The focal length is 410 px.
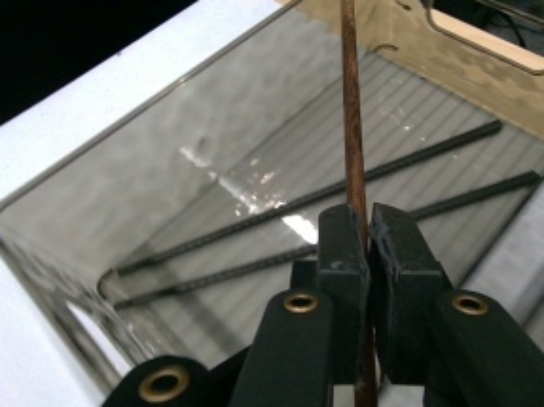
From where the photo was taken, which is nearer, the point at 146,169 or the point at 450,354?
the point at 450,354

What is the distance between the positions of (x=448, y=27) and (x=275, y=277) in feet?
0.635

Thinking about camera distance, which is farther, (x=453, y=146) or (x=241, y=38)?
(x=453, y=146)

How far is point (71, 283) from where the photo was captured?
19.9 centimetres

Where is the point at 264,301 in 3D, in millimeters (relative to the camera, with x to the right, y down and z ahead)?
(-3, 50, 212)

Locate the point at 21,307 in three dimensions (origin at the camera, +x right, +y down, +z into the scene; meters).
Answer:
(-0.134, 0.057, 0.239)

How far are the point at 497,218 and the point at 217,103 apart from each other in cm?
16.3

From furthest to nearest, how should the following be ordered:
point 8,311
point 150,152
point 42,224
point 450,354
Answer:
1. point 8,311
2. point 150,152
3. point 42,224
4. point 450,354

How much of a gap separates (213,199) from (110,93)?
5.22 inches

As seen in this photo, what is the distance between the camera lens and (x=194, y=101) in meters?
0.212

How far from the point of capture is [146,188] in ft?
0.734

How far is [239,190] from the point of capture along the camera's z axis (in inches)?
9.91

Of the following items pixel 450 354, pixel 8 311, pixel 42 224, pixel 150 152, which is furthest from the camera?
pixel 8 311

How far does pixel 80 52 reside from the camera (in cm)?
44.1

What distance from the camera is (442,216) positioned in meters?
0.218

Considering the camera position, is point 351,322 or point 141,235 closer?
point 351,322

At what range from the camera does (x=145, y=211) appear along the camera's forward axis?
0.762ft

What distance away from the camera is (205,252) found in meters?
0.232

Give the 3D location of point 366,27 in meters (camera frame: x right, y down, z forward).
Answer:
(0.066, -0.122, 0.280)

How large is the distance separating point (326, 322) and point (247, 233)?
0.566 ft

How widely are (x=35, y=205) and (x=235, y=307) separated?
0.330 ft

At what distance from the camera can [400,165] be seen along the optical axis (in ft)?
0.783

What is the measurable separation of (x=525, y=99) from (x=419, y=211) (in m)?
0.101
